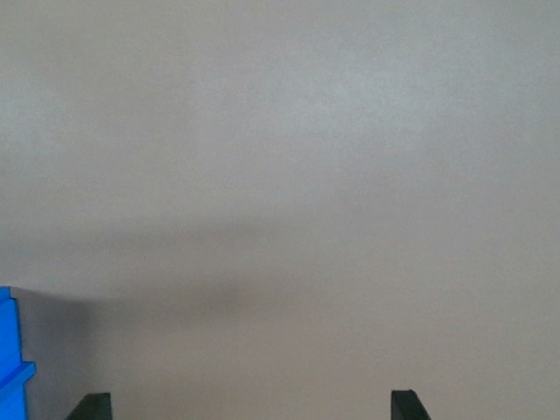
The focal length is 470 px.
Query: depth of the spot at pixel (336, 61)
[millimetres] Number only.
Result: 628
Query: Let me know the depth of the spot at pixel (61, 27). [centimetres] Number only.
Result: 63.4
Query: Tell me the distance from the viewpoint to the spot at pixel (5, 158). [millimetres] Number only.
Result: 659
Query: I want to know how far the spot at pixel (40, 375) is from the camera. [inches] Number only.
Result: 27.5
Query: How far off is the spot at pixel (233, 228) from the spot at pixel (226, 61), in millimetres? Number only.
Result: 225
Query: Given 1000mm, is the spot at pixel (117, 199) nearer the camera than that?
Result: yes
